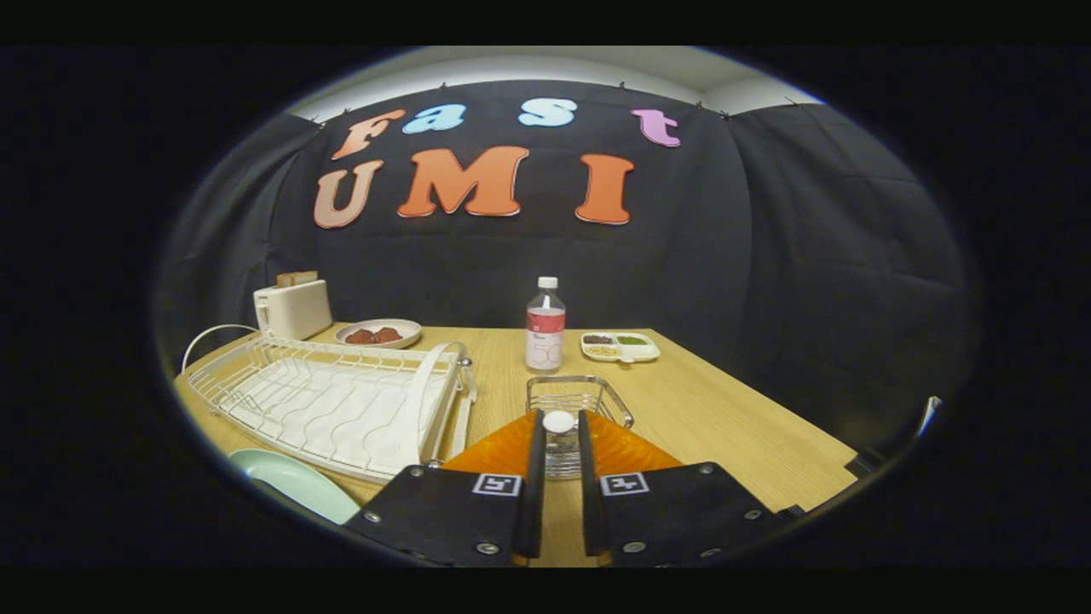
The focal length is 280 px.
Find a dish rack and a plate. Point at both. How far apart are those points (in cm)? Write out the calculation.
Dish rack: at (346, 406), depth: about 26.3 cm
Plate: at (626, 352), depth: about 51.1 cm
Offset in the image plane: about 40.2 cm
Depth offset = 51.1 - 26.3 = 24.8 cm
Straight-line distance = sqrt(offset in the image plane^2 + depth offset^2) = sqrt(40.2^2 + 24.8^2) = 47.2 cm
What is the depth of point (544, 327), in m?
0.409
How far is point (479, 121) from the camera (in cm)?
56.1
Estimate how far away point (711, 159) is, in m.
0.624
